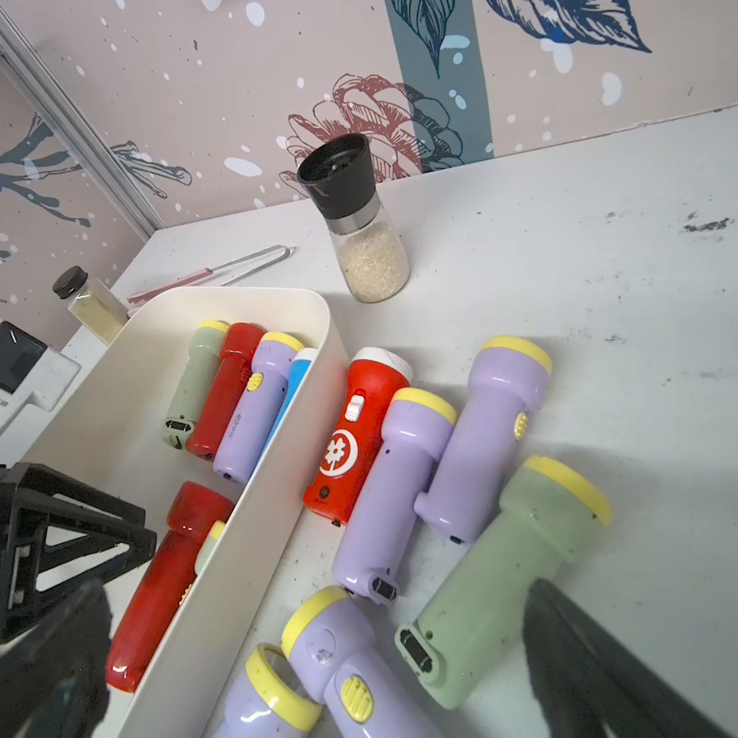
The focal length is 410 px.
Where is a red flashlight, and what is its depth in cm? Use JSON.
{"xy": [379, 372], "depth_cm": 29.7}
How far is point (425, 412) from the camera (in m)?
0.262
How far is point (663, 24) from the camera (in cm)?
36.5
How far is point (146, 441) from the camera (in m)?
0.427
